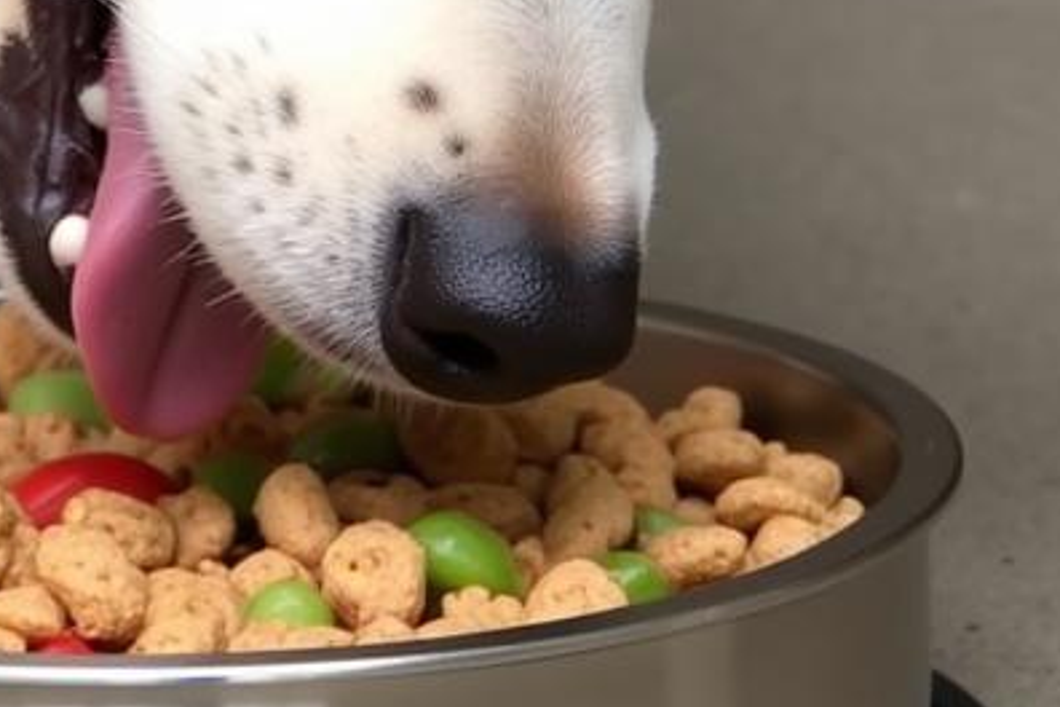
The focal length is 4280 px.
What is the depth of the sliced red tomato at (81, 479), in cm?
60.7
